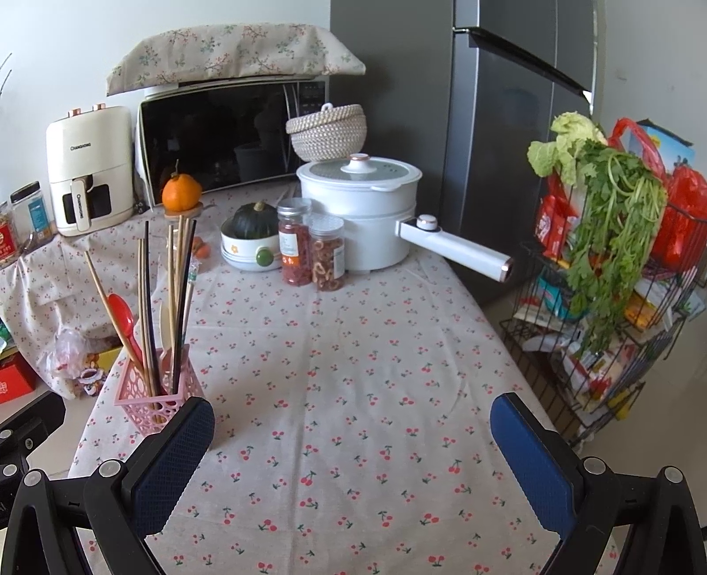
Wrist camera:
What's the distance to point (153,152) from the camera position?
55.4 cm
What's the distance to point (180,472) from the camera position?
7.5 cm
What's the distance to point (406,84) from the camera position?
71.3 cm
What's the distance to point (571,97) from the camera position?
84.4 cm
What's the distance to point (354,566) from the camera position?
21.1 cm
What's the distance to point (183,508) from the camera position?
24.3 cm
